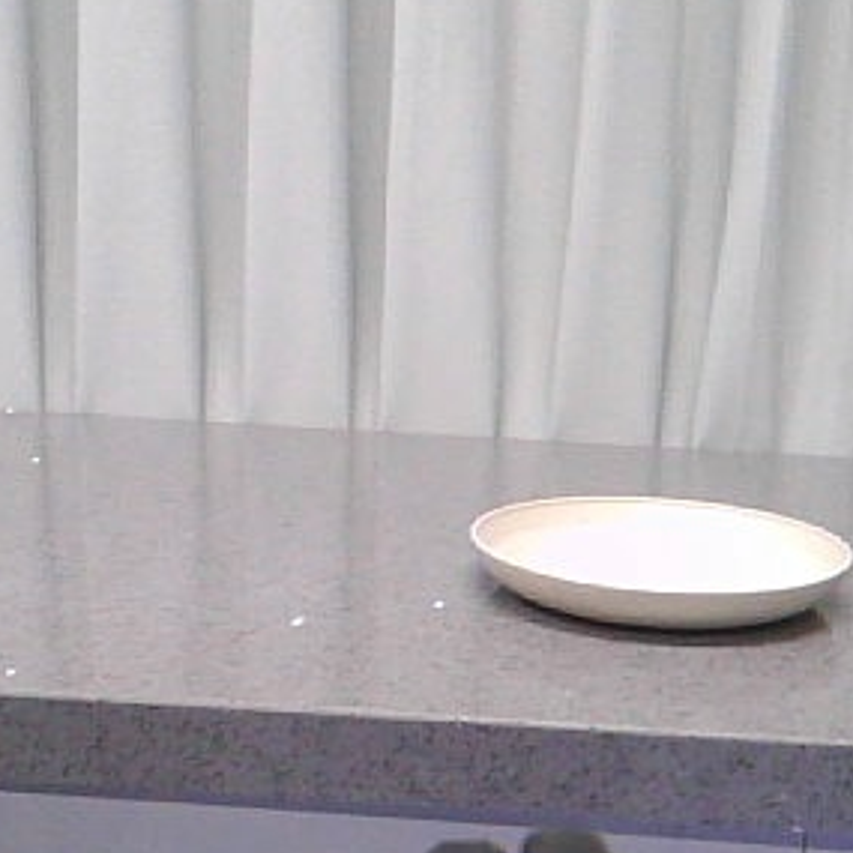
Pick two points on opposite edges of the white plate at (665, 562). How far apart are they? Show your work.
True span ≈ 18.8 cm
Opposite edges: (486, 562), (851, 562)
Apparent span = 851 - 486 = 365 px
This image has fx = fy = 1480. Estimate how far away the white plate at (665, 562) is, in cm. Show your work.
Depth = focal length × true span / apparent span = 1480 × 18.8 / 365 = 76.2 cm
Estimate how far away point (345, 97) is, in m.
1.140
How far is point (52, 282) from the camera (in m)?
1.209
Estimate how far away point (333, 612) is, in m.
0.715
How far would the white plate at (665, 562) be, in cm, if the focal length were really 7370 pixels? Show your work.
Depth = focal length × true span / apparent span = 7370 × 18.8 / 365 = 379.6 cm
